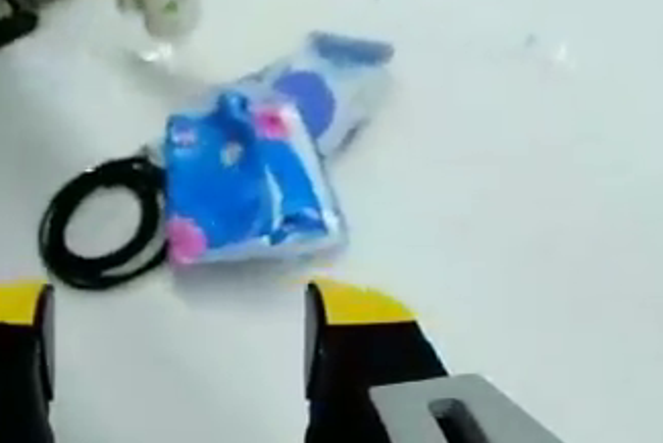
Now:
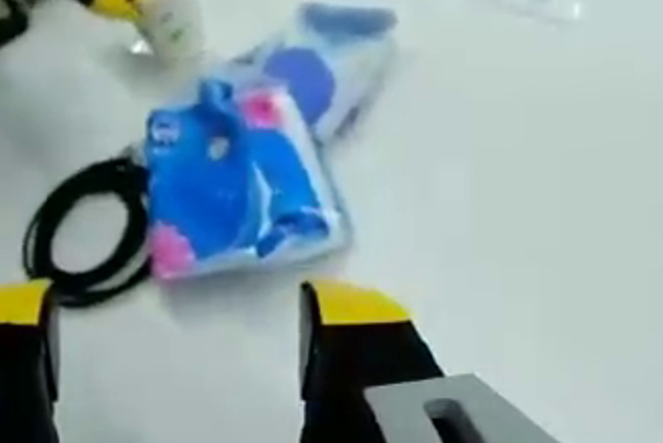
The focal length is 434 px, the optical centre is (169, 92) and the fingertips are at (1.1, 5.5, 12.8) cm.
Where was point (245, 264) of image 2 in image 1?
[257, 253]
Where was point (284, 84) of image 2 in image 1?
[292, 101]
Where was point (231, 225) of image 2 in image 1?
[244, 219]
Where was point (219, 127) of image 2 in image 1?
[234, 134]
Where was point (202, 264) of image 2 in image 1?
[216, 252]
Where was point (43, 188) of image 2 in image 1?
[59, 179]
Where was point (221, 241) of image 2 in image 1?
[234, 233]
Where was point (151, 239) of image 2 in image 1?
[167, 228]
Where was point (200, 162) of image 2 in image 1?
[215, 164]
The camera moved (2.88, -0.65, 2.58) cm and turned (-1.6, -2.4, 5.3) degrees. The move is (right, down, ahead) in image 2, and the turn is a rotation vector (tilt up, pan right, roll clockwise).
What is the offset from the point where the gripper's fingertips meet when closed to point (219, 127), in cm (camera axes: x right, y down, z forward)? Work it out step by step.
Match in image 1: (234, 134)
Lens distortion: small
With the camera's turn undone = (234, 134) rotated by (1.6, 2.4, -5.3) degrees = (256, 115)
Disparity in x = 256 − 219 = 37 px
Pixels from centre = 256 − 169 = 87 px
Depth = (focal length × move right − pixels from centre × move ahead) / disparity = (434 × 2.88 − 87 × 2.58) / 37 = (1249.92 − 224.46) / 37 = 1025.46 / 37 = 27.7 cm
Right of the camera = (x − centre x) × depth / focal length = (219 − 169) × 27.7 / 434 = 3.2 cm
Down from the camera = (y − centre y) × depth / focal length = (127 − 92) × 27.7 / 434 = 2.2 cm
From the fingertips = (right, down, depth) − fingertips = (3.2, 2.2, 27.7) − (1.1, 5.5, 12.8) = (2.1, -3.3, 14.9) cm
Would the fingertips close on that exact spot? no
